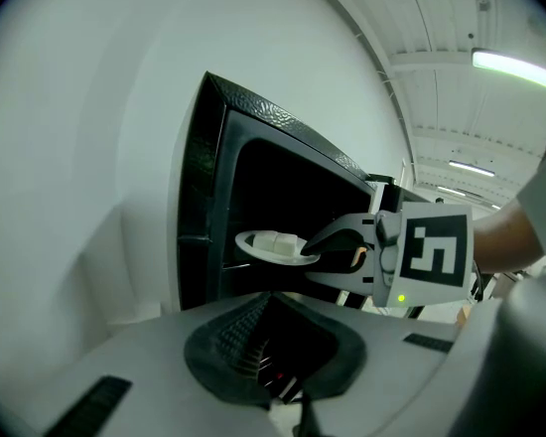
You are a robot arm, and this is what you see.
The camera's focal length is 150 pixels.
nearest to cam (the surface at (347, 277)|the surface at (187, 151)): the surface at (187, 151)
the surface at (333, 158) observed depth: 16.7 cm
camera depth of the surface at (201, 207): 9.0 cm
the surface at (224, 131) or the surface at (404, 230) farther away: the surface at (404, 230)
lens-to-surface at (211, 253) distance: 10.3 cm
range the surface at (211, 253) to the surface at (404, 230): 16.4 cm
